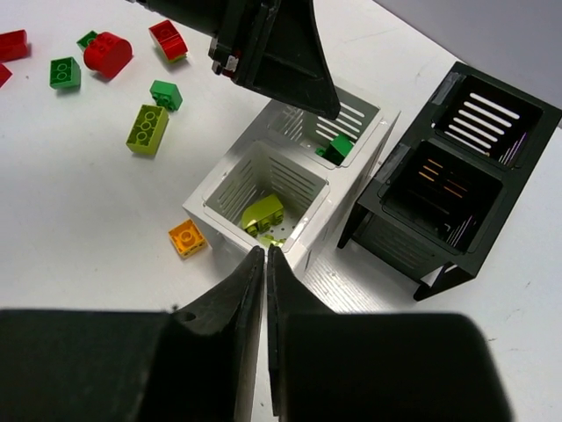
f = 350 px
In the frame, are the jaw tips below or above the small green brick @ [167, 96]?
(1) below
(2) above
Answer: (1)
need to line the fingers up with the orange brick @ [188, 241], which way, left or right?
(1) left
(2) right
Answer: (1)
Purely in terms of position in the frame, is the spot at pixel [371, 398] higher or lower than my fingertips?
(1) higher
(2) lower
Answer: (2)
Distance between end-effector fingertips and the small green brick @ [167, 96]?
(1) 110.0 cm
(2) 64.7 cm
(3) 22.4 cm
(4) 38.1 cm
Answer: (4)
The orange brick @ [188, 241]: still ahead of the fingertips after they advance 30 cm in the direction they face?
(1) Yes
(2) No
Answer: (2)
